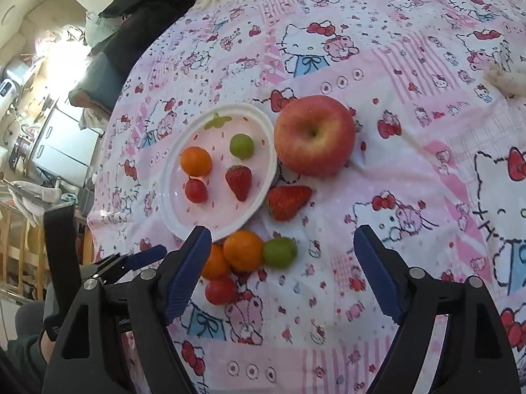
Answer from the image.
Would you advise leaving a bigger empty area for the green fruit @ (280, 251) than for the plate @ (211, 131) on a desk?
No
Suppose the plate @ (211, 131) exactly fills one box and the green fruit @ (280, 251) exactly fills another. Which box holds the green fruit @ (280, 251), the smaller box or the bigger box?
The smaller box
